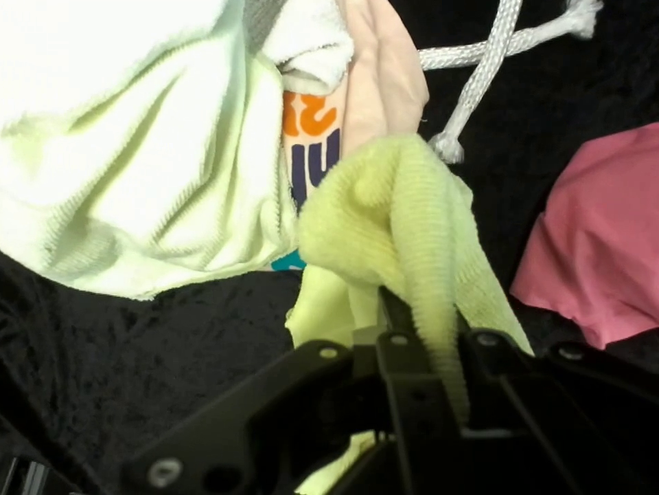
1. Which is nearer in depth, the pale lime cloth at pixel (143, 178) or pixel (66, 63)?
pixel (66, 63)
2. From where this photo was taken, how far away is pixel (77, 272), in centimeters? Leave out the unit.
30.1
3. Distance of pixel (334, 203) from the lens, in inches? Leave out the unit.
6.9
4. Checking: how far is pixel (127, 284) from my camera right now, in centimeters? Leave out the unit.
34.3
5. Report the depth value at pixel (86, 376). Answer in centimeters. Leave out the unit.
42.0
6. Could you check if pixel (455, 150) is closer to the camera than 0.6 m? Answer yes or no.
yes
